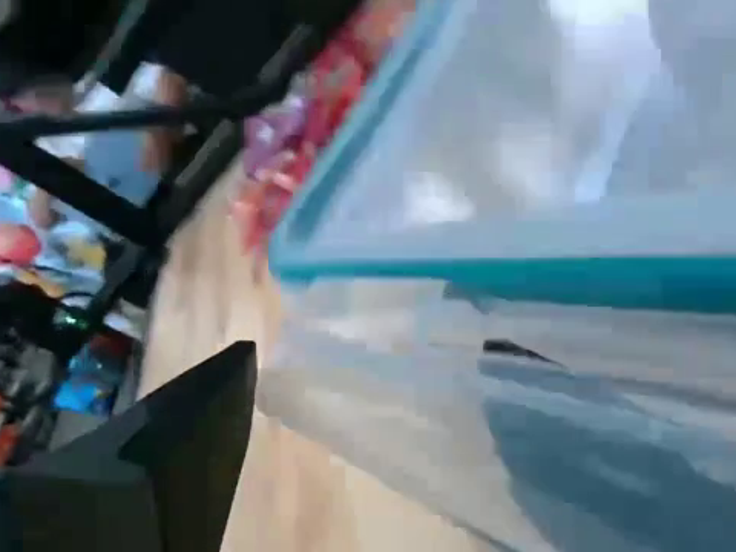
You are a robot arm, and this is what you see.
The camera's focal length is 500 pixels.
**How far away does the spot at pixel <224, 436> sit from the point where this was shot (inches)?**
about 3.1 in

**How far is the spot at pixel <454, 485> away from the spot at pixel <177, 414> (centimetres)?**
about 14.2 cm

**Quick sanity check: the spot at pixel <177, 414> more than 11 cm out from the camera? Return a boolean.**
false

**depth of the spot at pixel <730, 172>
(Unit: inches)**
about 6.8 in

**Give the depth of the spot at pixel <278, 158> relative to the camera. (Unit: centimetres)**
about 42.0 cm

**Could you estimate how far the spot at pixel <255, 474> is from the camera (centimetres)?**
about 27.2 cm

